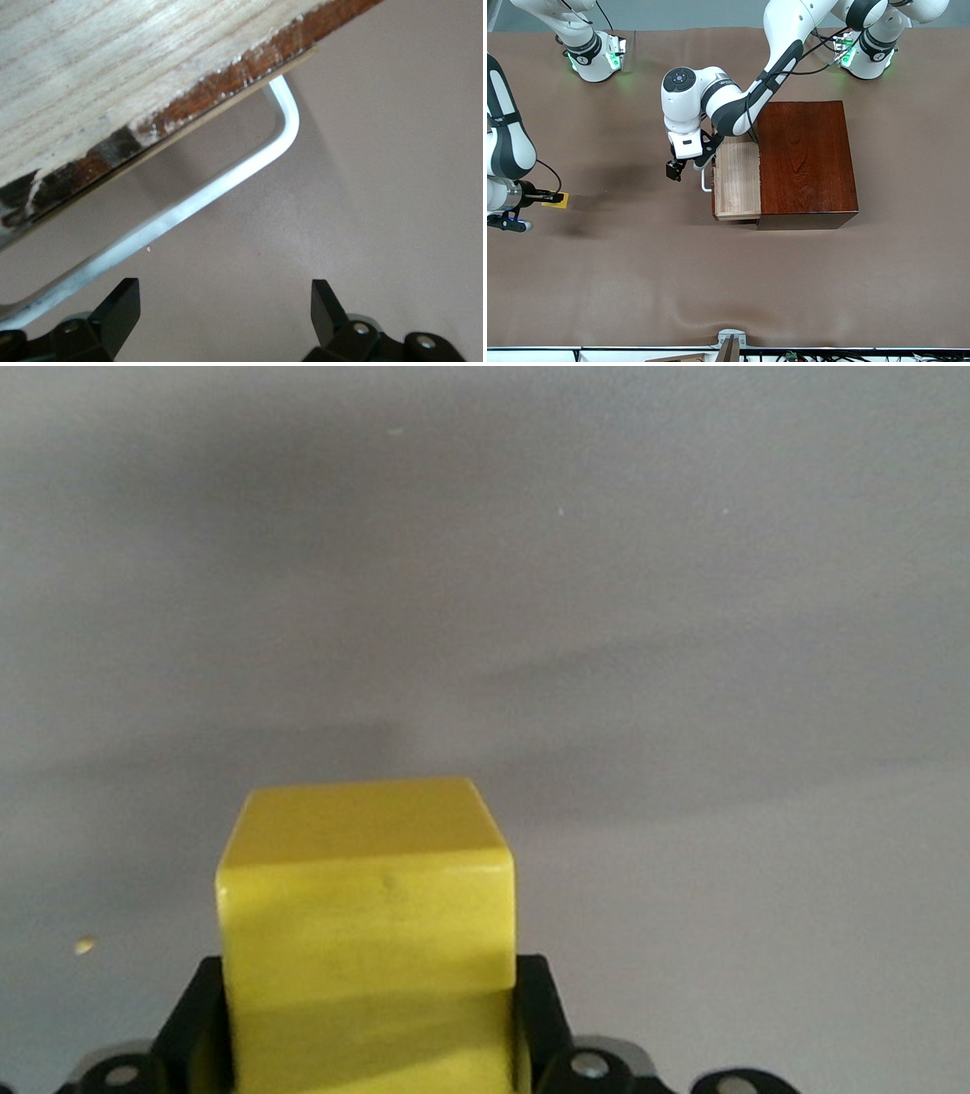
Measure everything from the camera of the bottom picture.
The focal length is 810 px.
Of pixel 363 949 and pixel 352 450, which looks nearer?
pixel 363 949

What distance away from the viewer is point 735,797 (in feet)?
0.80

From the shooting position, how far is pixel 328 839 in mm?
138

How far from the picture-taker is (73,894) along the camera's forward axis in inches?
10.15

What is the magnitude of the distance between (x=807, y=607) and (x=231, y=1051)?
178mm

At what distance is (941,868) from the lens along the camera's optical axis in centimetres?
25.6

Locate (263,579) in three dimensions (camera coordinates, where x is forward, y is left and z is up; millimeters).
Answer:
(214, 60, 41)

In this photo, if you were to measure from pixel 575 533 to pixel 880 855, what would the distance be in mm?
139

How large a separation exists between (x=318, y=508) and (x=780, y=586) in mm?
124

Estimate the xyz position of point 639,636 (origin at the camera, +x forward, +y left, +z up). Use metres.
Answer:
(0.223, -0.042, 0.026)

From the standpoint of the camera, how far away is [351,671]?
0.23m

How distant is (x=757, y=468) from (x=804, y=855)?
0.12 meters

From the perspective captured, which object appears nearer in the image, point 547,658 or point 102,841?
point 547,658

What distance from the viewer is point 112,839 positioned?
0.25m

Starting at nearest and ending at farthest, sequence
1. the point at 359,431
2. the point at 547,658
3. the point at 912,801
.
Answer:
the point at 359,431, the point at 547,658, the point at 912,801

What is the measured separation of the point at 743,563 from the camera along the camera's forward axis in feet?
0.70

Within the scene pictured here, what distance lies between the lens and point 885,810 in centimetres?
24.7

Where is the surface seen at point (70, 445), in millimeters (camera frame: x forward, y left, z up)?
(198, 108, 74)

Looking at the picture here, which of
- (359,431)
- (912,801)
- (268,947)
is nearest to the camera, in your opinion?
(268,947)

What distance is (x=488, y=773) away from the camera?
9.45 inches

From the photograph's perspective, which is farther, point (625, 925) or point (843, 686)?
point (625, 925)

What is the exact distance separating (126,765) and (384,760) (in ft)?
0.26

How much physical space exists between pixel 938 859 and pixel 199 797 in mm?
227
